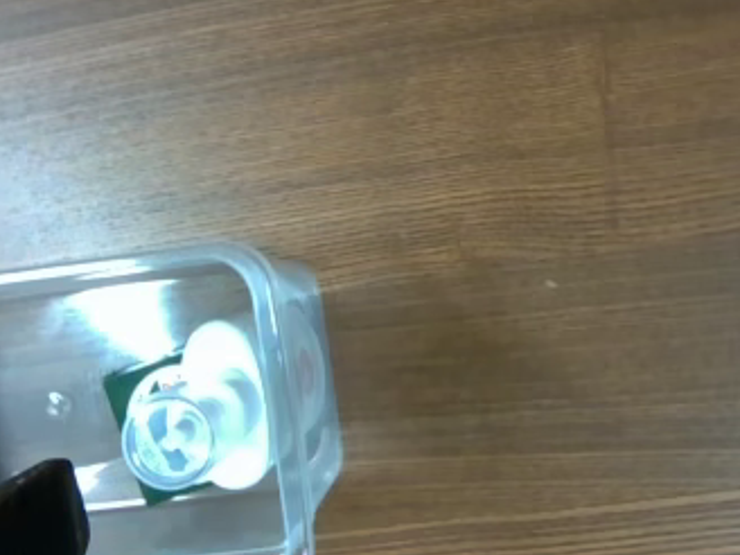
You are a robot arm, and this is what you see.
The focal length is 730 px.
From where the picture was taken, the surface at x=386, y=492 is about 14.4 inches away.
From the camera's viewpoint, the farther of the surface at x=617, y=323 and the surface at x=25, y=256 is the surface at x=25, y=256.
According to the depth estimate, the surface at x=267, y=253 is 14.6 inches from the camera.
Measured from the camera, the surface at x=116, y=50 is 15.1 inches away.
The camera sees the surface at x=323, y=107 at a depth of 14.2 inches.
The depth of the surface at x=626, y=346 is 13.2 inches.
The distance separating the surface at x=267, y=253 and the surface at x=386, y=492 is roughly 5.2 inches.
